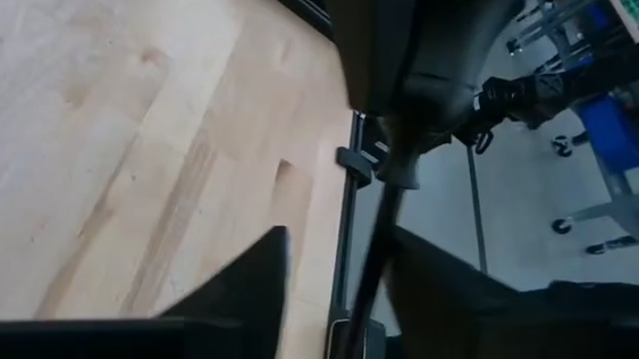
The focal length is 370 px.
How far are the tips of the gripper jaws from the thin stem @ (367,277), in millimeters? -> 18 mm
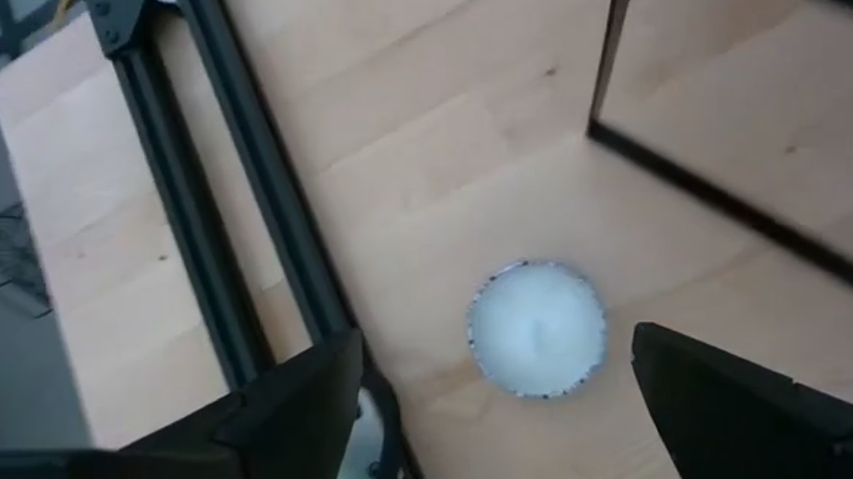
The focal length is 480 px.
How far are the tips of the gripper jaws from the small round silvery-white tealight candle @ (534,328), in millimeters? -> 97 mm
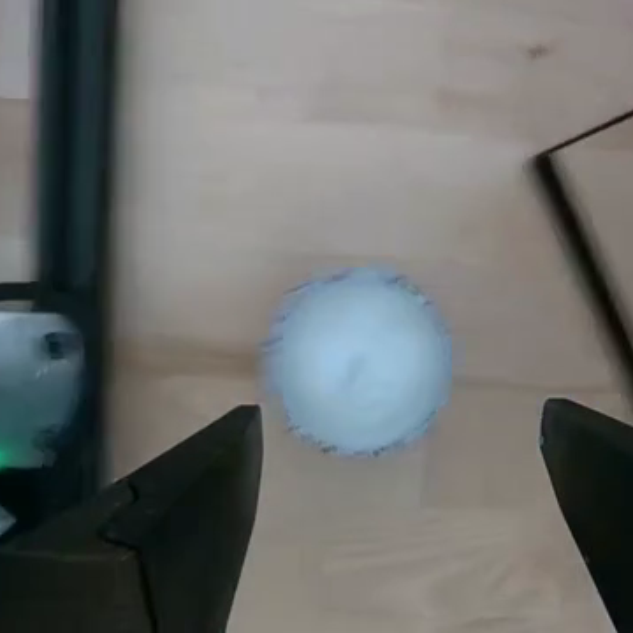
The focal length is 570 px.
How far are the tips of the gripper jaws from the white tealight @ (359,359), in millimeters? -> 68 mm
